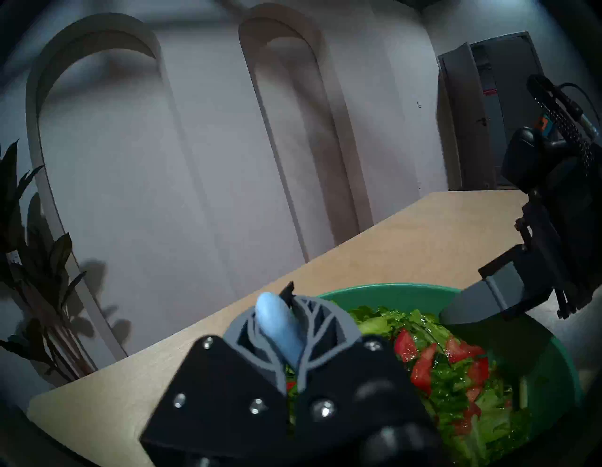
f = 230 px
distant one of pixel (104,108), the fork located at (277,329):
Pixel (104,108)
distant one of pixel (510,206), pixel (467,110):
Pixel (467,110)
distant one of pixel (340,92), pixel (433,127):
Pixel (433,127)
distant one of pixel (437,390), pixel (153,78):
Pixel (153,78)
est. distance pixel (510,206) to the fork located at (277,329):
0.653 m
